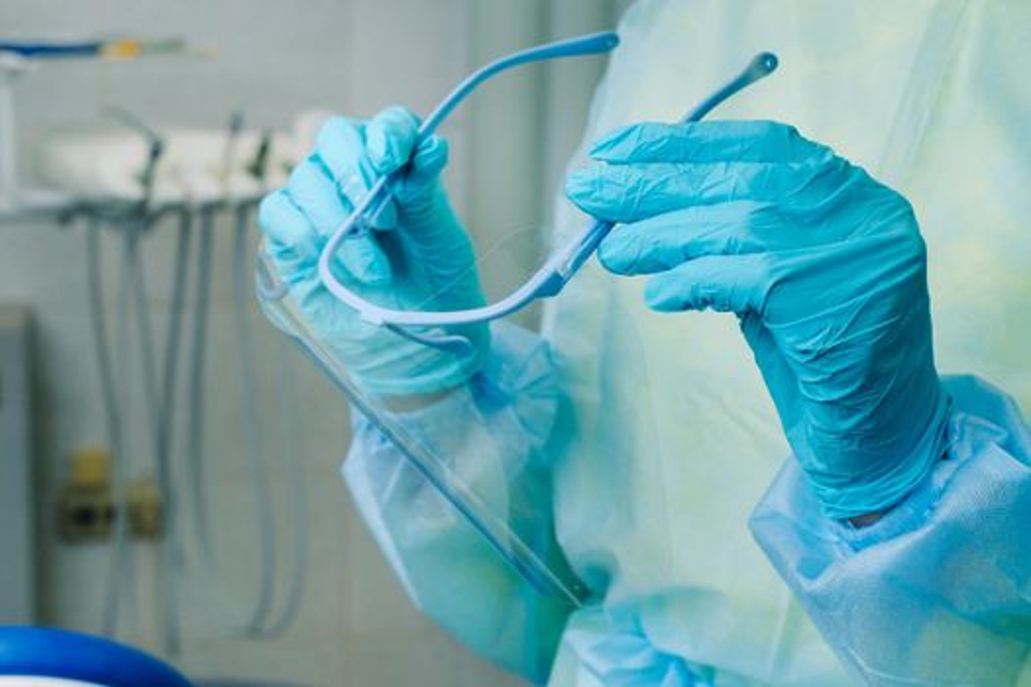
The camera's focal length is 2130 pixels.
For this photo, is the blue latex glove located at <788, 287> or the face shield located at <458, 336> closer to the camera?
Answer:
The blue latex glove
Does the face shield located at <458, 336> surpass 10 cm in width? (Y/N)
Answer:
Y
Is the breadth of the blue latex glove located at <788, 287> smaller than 3.9 cm? (Y/N)
Answer:
N
Calculate the distance from the blue latex glove located at <788, 287> to the face shield located at <458, 336>.
Answer:
Around 17.5 cm
